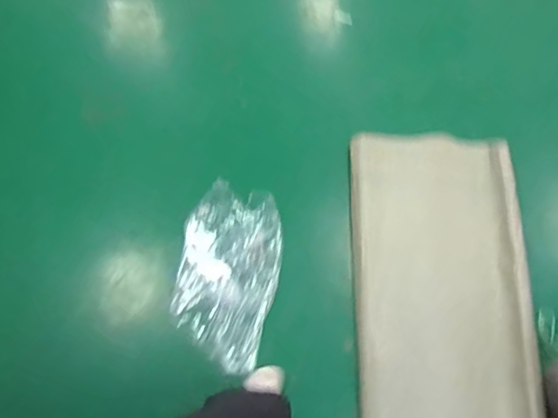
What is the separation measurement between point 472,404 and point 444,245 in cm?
45.4

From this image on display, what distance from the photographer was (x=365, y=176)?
164.8 cm

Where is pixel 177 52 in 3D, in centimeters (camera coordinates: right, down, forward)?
(-40.6, -65.4, 214.3)

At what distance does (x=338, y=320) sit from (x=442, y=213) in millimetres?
475

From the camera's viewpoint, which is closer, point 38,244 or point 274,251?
point 274,251

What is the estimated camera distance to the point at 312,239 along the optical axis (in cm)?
163.8

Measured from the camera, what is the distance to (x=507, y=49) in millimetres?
2028

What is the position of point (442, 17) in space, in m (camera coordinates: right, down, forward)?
(0.753, -0.879, 2.159)

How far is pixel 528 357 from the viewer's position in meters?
1.260

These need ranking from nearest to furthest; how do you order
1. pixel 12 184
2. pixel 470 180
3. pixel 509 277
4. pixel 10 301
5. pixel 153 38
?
pixel 509 277 → pixel 470 180 → pixel 10 301 → pixel 12 184 → pixel 153 38

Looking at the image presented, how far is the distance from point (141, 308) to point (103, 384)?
0.234m

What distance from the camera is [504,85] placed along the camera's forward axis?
6.649 feet

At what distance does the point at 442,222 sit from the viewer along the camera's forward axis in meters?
1.516

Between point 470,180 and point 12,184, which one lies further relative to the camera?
point 12,184

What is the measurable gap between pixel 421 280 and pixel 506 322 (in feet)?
0.861

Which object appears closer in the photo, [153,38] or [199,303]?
[199,303]

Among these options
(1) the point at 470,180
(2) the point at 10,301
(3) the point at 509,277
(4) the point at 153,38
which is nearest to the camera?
(3) the point at 509,277

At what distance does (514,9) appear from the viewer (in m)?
2.066

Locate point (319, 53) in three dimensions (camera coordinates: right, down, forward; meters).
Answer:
(0.176, -0.645, 2.033)

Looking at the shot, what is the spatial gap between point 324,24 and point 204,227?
1056mm

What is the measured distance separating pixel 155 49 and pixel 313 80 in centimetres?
69.3

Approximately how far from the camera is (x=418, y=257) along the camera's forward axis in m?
1.469

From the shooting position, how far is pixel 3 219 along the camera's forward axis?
190.6cm
